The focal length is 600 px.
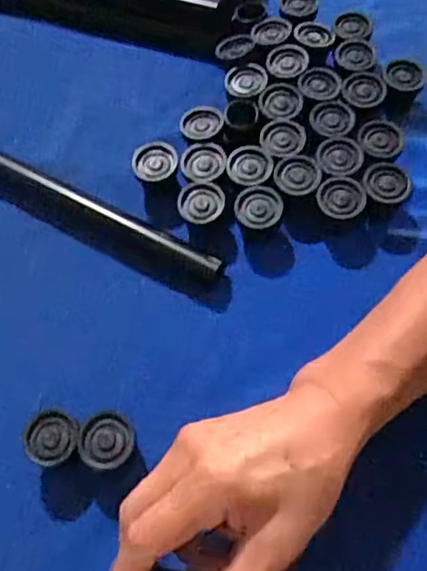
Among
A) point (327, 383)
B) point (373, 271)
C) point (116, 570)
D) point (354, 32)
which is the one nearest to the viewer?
point (116, 570)

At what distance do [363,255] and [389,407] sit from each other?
0.143 metres

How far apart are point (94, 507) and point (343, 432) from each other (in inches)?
6.80

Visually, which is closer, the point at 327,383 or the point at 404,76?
the point at 327,383

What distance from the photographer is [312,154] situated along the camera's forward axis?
45.9cm

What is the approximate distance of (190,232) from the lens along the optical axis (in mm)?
452

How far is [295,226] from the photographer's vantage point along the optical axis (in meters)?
0.454

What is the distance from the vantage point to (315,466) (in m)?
0.320

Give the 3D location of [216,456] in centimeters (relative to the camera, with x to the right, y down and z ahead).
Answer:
(0.1, 8.4, 30.8)

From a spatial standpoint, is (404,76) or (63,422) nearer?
(63,422)

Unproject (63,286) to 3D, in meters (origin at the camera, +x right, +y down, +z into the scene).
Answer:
(-0.118, 0.000, 0.469)

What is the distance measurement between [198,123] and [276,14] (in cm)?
13.8

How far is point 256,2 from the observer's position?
518mm

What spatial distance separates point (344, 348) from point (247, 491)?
0.388ft

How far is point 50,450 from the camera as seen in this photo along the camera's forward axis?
38.4 cm

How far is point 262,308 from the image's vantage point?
17.92 inches

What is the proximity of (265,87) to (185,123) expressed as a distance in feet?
0.240

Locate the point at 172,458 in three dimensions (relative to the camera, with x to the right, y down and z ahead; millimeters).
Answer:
(-22, 89, 322)

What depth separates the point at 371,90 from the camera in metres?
0.478

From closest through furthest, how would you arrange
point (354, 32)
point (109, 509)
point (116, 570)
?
point (116, 570) < point (109, 509) < point (354, 32)

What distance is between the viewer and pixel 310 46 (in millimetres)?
495

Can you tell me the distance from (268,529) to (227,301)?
0.180 meters

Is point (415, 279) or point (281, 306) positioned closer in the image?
point (415, 279)
